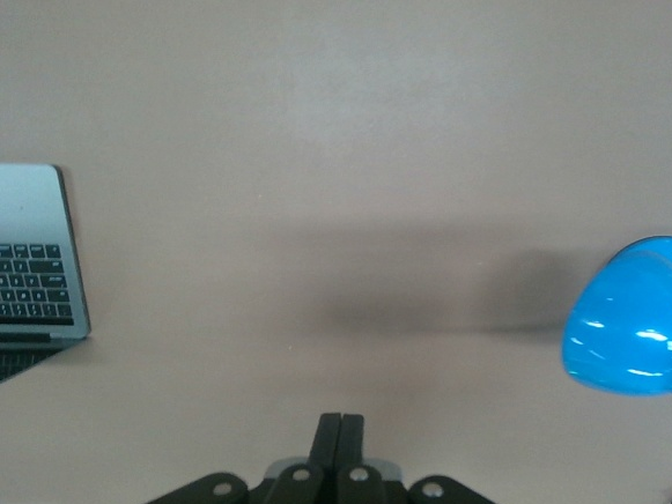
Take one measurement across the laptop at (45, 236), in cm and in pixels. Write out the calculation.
Actual size ≈ 22.2 cm
Edges: (45, 165), (45, 358)
Size in pixels = 358 - 165 = 193 px
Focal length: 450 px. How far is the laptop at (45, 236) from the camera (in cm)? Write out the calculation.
Distance from the camera = focal length * actual size / size in pixels = 450 * 22.2 / 193 = 51.8 cm
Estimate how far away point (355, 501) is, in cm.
10.7
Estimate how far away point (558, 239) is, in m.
0.522
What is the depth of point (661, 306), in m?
0.300
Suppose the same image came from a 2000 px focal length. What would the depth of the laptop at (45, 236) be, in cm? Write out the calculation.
Distance from the camera = focal length * actual size / size in pixels = 2000 * 22.2 / 193 = 230.1 cm
